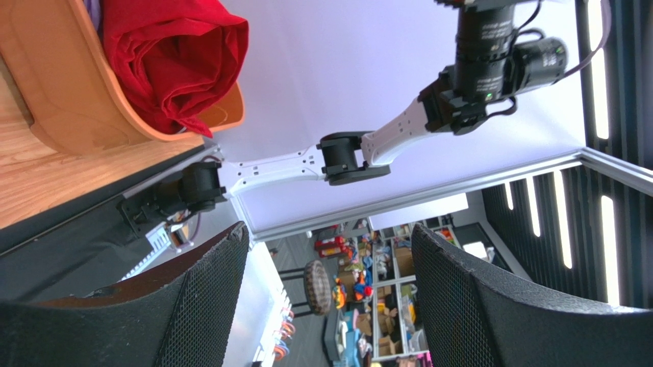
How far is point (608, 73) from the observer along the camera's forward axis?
2.351m

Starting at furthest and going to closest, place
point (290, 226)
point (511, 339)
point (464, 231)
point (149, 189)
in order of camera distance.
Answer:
point (464, 231)
point (290, 226)
point (149, 189)
point (511, 339)

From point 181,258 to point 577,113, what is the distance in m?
0.968

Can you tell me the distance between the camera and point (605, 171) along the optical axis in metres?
0.728

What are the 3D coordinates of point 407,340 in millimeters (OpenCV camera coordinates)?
(993, 2007, 4294)

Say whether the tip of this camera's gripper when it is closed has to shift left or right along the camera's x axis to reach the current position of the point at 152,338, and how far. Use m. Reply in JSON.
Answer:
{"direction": "left", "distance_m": 0.037}

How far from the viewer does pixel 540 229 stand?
4.063 meters

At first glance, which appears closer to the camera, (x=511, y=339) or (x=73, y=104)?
(x=511, y=339)

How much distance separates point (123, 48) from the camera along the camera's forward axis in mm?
377

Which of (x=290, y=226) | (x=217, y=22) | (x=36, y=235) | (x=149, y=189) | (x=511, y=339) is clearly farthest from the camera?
(x=290, y=226)

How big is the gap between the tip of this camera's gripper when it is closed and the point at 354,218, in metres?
0.786

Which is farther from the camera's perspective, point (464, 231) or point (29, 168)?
point (464, 231)

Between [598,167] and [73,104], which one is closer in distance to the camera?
[73,104]

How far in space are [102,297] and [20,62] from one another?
53.0cm

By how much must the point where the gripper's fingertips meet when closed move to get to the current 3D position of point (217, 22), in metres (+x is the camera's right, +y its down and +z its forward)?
(-0.133, -0.213, 0.238)

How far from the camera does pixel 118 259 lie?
1.717 ft

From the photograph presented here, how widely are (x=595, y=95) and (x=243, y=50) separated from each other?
306.4 cm

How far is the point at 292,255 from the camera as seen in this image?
11.619ft

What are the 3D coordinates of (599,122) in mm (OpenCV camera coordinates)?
(2110, -511, 2578)

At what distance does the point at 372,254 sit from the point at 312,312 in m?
4.408

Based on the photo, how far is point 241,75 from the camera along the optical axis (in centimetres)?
83.8

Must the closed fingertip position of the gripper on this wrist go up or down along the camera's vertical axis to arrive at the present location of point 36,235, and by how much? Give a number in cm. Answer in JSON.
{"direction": "down", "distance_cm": 4.4}

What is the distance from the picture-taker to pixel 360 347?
3988 millimetres

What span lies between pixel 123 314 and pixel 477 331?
0.078 meters

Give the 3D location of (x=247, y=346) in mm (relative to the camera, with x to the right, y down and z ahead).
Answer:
(-206, 396, 814)

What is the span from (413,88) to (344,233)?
4.110 m

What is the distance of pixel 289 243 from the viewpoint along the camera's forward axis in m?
3.562
